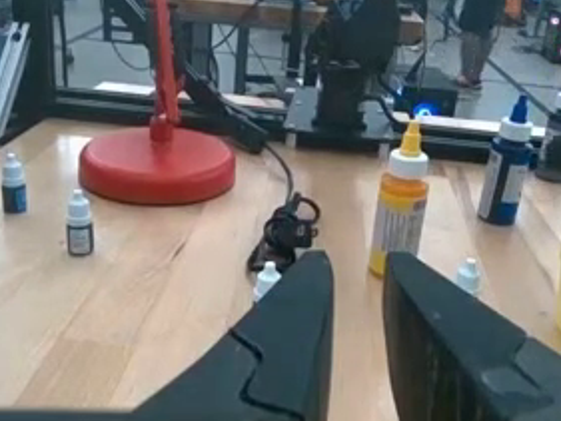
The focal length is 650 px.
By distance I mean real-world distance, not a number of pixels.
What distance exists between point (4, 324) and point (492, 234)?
1.337 feet

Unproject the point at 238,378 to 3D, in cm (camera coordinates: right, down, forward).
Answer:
(-0.4, 1.7, 6.6)

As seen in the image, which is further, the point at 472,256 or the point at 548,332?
the point at 472,256

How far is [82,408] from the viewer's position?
34.5cm

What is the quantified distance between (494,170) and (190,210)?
27.9 cm

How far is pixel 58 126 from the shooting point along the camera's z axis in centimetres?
77.3

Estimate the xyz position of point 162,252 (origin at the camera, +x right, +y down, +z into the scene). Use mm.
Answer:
(-92, 33, 511)

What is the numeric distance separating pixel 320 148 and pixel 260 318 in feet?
2.25

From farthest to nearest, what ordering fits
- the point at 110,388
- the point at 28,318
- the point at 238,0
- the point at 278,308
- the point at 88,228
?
the point at 238,0 → the point at 88,228 → the point at 28,318 → the point at 110,388 → the point at 278,308

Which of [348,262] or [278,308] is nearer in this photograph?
[278,308]

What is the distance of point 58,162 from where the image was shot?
0.67 m

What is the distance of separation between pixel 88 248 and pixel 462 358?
46.2cm

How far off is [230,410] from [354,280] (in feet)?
1.44

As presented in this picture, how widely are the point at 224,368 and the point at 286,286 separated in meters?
0.03

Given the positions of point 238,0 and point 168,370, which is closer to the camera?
point 168,370

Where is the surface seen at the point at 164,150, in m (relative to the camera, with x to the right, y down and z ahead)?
(-0.112, -0.059, 0.633)

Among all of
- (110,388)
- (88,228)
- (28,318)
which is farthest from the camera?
(88,228)

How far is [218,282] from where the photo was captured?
18.70 inches

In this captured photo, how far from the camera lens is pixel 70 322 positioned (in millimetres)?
418

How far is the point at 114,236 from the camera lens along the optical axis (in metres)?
0.53

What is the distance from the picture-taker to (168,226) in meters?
0.56

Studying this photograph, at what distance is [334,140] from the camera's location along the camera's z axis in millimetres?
743

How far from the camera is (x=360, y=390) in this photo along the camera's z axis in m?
0.37
